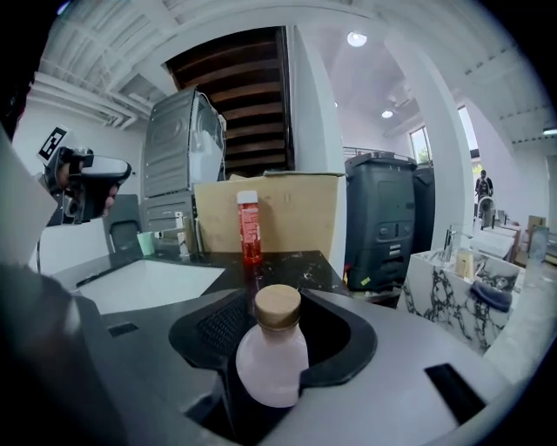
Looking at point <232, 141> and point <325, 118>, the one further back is point <232, 141>.
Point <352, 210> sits 79.7 centimetres from the camera.
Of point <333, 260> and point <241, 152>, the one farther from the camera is point <241, 152>.
